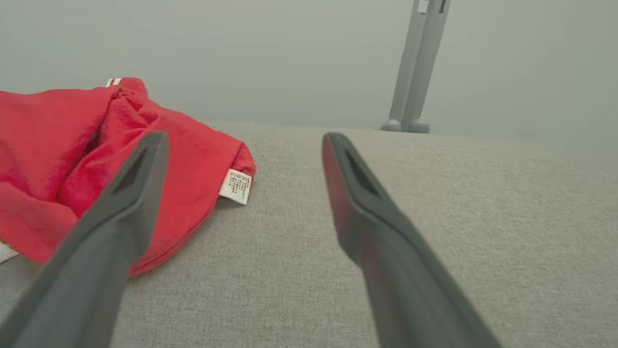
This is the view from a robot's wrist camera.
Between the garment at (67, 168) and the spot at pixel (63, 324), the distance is 8.8 in.
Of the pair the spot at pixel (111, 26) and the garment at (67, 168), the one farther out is the spot at pixel (111, 26).
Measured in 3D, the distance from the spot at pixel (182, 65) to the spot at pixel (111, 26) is 5.7 in.
